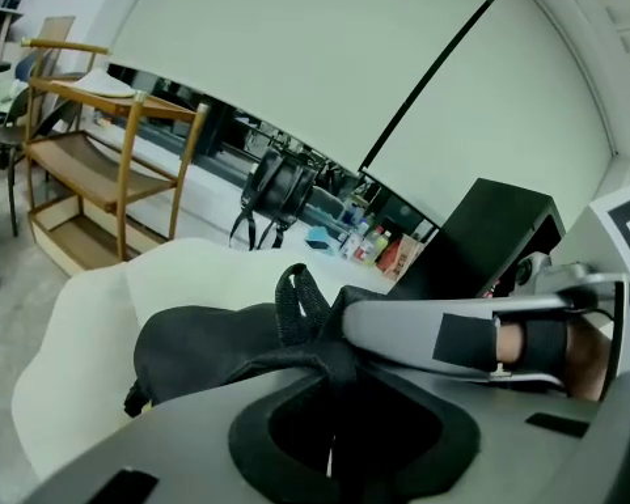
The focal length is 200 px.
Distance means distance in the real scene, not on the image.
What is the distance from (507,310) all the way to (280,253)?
518mm

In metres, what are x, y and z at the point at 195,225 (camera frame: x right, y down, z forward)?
(-0.506, -0.113, 0.797)

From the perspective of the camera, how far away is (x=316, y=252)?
2.698ft

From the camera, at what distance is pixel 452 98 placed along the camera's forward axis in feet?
2.052

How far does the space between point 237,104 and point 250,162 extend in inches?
25.73

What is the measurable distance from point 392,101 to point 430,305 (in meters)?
0.929

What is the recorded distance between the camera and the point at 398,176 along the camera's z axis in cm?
81.5

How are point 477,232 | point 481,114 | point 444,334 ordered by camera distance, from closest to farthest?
1. point 444,334
2. point 477,232
3. point 481,114

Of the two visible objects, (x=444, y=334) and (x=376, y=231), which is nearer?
(x=444, y=334)

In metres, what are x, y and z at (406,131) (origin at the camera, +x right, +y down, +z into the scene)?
(0.377, -0.532, 0.725)

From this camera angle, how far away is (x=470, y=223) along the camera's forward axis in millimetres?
544

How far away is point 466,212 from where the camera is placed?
1.898 feet

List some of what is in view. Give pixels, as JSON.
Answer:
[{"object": "black webbing strap", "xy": [299, 301]}]

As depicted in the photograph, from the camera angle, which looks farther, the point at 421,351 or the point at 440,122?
the point at 440,122

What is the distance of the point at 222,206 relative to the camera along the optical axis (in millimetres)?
775

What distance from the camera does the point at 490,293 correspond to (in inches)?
21.90

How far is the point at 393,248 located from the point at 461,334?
96.3 centimetres

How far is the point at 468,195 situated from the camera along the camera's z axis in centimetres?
60.4
